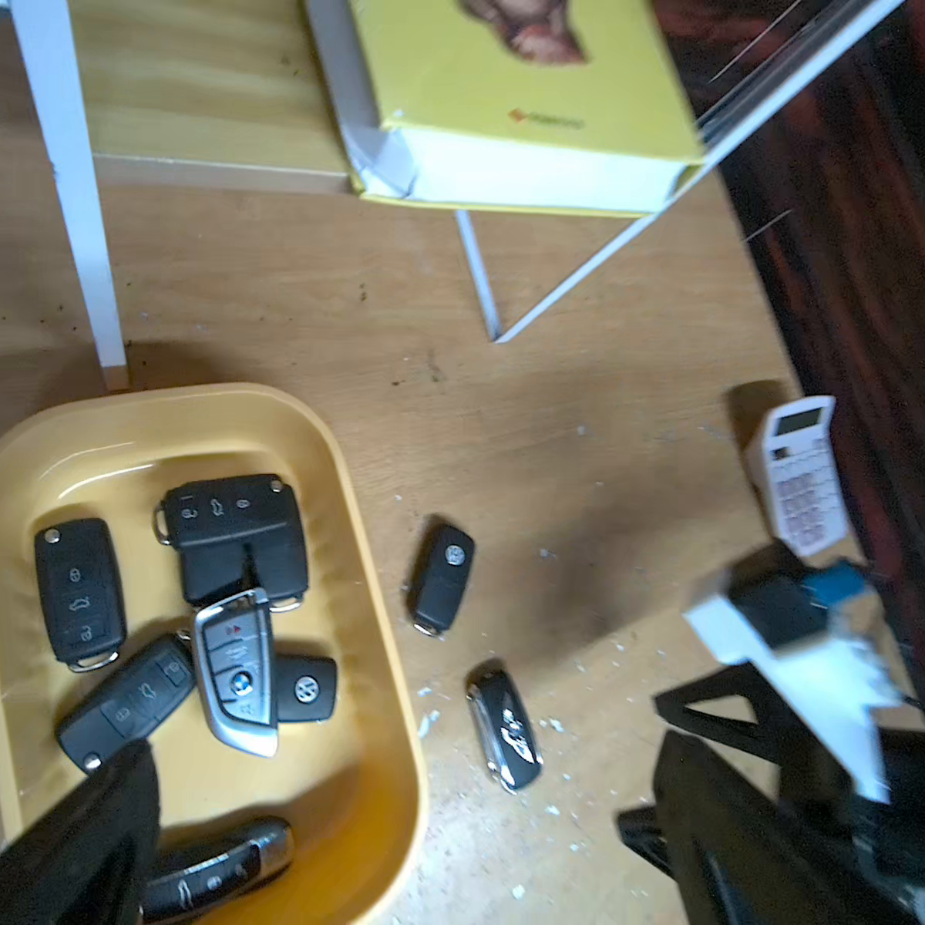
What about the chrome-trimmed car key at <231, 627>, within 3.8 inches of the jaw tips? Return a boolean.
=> False
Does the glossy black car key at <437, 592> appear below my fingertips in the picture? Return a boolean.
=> False
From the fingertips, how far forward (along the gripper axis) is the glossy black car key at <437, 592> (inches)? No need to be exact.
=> Roughly 8 inches
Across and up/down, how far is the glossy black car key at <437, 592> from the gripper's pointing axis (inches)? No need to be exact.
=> Right by 1 inch; down by 5 inches
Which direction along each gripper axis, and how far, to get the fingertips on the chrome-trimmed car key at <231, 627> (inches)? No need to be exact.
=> Left by 3 inches; down by 4 inches; forward by 6 inches
